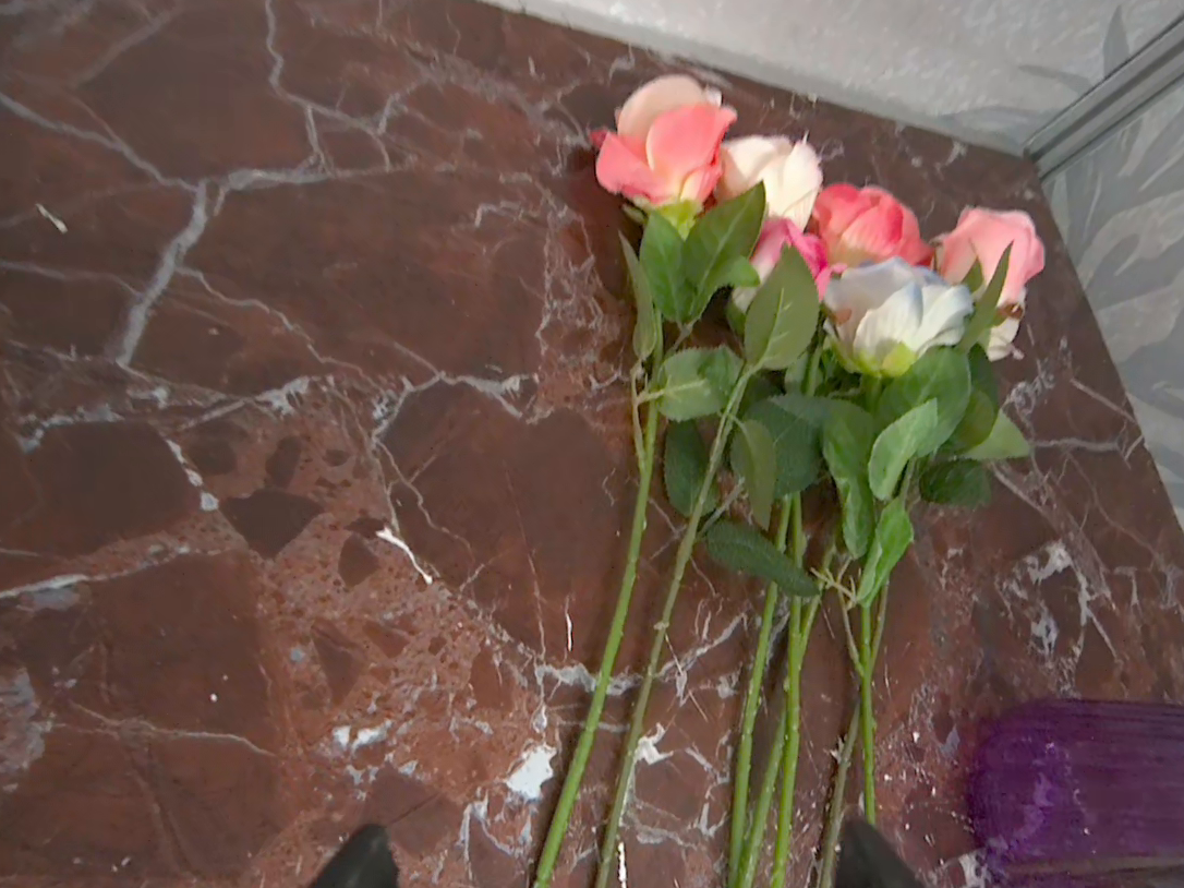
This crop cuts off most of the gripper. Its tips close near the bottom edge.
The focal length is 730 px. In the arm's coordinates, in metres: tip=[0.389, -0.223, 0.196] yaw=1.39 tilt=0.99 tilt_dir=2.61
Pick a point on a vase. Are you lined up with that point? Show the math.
Vase: at (1167, 827)
Where the gripper would land if it went straight down: (344, 838)
Gap right in the image ≈ 0.316 m
Gap up in the image ≈ 0.000 m
Image right, in the arm's axes = (cos(yaw), sin(yaw)) = (cos(1.39), sin(1.39)) = (0.180, 0.984)
Image up, in the arm's axes = (-sin(yaw), cos(yaw)) = (-0.984, 0.180)
Move = gap right × image right + gap up × image up = 0.316 × (0.180, 0.984) + 0.000 × (-0.984, 0.180) = (0.057, 0.311) m
New position = tip + move = (0.389, -0.223) + (0.057, 0.311) = (0.446, 0.088) m
Distance to move = √(0.057² + 0.311²) = 0.316 m
Lined up (within 0.02 m)? 0.316 ≥ 0.02, so no
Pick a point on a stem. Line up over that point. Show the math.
Stem: at (643, 432)
Where the gripper would land if it went straight down: (344, 838)
Gap right in the image ≈ 0.115 m
Gap up in the image ≈ 0.162 m
Image right, in the arm's axes = (cos(yaw), sin(yaw)) = (cos(1.39), sin(1.39)) = (0.180, 0.984)
Image up, in the arm's axes = (-sin(yaw), cos(yaw)) = (-0.984, 0.180)
Move = gap right × image right + gap up × image up = 0.115 × (0.180, 0.984) + 0.162 × (-0.984, 0.180) = (-0.139, 0.142) m
New position = tip + move = (0.389, -0.223) + (-0.139, 0.142) = (0.250, -0.081) m
Distance to move = √((-0.139)² + 0.142²) = 0.199 m
Lined up to begin with (within 0.02 m)? 0.199 ≥ 0.02, so no
